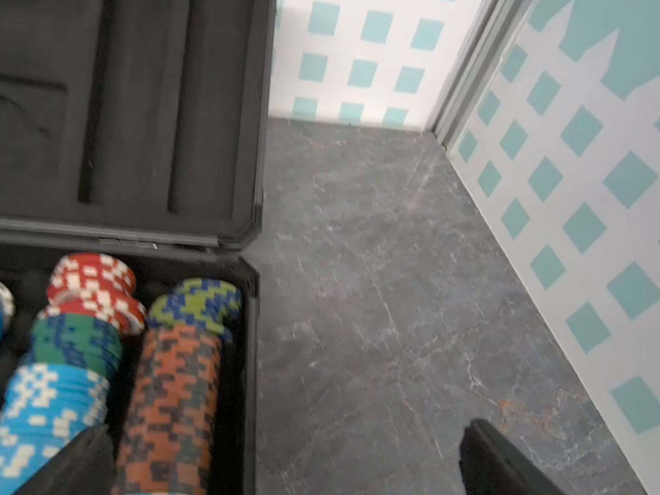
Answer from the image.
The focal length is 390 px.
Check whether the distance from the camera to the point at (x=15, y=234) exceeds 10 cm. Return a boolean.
true
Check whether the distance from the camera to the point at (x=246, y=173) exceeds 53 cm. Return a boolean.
false
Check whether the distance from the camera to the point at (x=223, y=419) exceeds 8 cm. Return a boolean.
true
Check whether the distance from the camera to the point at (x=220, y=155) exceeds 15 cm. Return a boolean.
true
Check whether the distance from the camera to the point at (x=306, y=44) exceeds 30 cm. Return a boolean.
true
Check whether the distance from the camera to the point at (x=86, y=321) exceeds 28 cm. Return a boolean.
false
